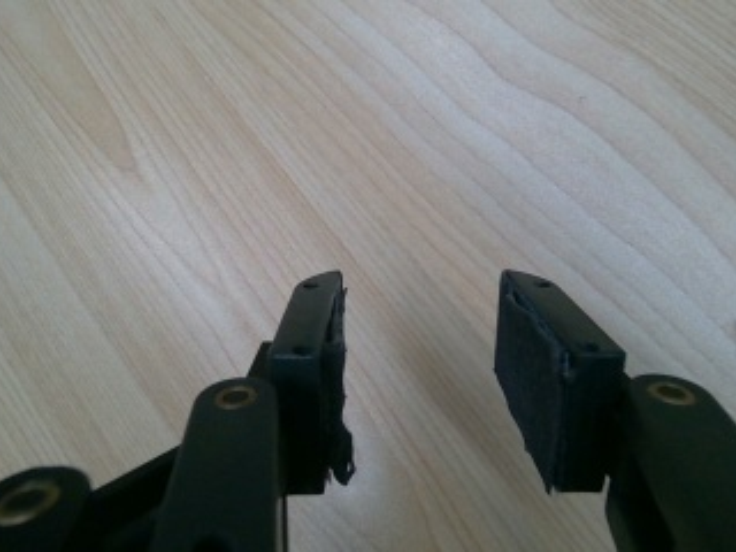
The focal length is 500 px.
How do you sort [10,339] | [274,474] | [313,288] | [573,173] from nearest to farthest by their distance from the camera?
1. [274,474]
2. [313,288]
3. [573,173]
4. [10,339]

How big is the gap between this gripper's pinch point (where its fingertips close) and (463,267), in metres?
0.037

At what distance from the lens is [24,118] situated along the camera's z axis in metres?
0.177

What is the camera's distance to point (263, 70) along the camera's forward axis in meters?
0.164

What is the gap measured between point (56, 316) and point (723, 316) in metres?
0.198

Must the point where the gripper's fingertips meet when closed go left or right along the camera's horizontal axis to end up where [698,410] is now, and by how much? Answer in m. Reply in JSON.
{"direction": "right", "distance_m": 0.031}

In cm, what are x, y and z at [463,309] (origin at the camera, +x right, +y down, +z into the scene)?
(2.7, 0.9, 14.2)

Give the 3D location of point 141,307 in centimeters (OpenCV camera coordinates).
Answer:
(-7.1, 1.0, 15.8)

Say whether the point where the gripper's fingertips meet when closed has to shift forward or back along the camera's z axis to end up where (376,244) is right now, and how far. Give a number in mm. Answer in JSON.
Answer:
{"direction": "forward", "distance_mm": 37}

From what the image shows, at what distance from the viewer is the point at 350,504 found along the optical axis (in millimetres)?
139

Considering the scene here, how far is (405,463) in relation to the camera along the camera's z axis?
0.453 feet

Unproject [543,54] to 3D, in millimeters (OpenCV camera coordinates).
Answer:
(53, -67, 149)

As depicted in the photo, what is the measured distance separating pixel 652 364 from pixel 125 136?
6.94 inches

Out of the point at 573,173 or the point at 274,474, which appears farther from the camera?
the point at 573,173

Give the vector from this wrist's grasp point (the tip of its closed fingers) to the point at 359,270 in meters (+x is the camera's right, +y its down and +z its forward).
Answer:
(-0.014, -0.008, 0.036)

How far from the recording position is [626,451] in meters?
0.062

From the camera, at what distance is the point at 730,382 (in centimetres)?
12.8

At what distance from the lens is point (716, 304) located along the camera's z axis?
0.131 m

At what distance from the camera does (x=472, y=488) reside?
0.134m

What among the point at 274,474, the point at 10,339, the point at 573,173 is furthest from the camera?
the point at 10,339

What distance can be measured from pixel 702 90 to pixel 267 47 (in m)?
0.133

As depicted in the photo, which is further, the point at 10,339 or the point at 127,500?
the point at 10,339

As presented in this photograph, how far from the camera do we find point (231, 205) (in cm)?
15.8

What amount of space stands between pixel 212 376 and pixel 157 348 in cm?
2.0

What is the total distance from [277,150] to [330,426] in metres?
0.104

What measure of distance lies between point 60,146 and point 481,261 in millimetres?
147

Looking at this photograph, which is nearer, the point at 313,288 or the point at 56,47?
the point at 313,288
